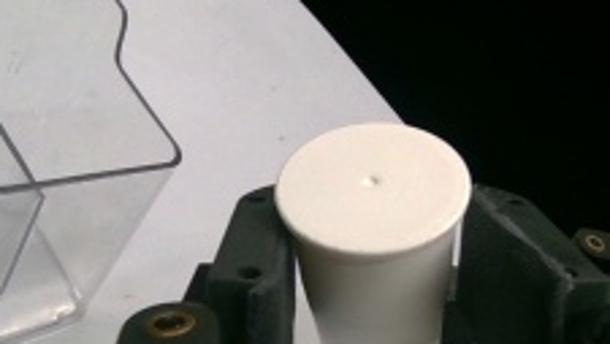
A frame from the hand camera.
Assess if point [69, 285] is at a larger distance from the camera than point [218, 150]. No
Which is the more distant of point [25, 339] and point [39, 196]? It would be point [25, 339].
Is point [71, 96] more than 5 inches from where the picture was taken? Yes
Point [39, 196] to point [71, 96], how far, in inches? About 2.5 inches, straight-line.
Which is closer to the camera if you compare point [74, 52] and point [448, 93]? Looks like point [74, 52].
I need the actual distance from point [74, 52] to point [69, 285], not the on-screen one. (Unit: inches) Around 2.9 inches, point to point.
